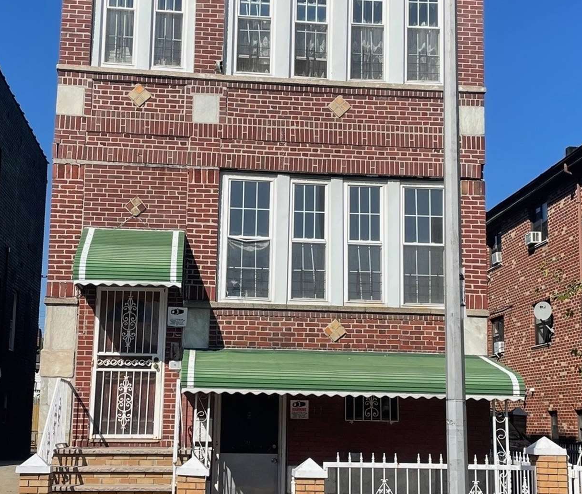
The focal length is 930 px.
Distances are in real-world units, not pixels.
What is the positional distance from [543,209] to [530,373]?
4.08m

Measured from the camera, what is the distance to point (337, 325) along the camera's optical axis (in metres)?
13.4

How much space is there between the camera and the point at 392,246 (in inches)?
540

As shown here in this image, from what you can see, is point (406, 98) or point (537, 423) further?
point (537, 423)

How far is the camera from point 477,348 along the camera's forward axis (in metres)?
13.5

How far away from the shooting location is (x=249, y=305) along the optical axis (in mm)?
13251

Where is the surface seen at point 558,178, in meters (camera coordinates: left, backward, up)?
(-6.19, -21.75, 1.61)

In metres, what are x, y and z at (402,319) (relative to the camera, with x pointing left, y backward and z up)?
(-1.62, -13.55, -1.05)

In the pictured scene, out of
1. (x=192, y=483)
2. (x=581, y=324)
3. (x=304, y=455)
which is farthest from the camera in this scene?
(x=581, y=324)

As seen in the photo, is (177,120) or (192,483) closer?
(192,483)

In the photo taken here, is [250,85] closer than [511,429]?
Yes

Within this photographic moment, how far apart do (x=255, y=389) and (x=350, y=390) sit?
1182mm

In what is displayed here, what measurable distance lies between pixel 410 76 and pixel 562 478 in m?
6.42

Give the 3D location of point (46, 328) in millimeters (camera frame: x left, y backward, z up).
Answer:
(3357, -12603, -1119)

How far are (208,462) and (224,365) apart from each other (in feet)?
4.32

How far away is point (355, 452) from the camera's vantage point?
1318cm

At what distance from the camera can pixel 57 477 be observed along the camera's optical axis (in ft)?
36.9

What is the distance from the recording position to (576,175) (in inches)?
818

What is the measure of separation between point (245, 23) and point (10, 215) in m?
11.6

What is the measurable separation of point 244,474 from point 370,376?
8.40ft

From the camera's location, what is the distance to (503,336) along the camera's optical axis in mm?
26168

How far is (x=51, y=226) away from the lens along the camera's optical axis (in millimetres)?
12804

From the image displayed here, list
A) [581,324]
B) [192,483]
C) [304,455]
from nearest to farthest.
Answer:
[192,483], [304,455], [581,324]
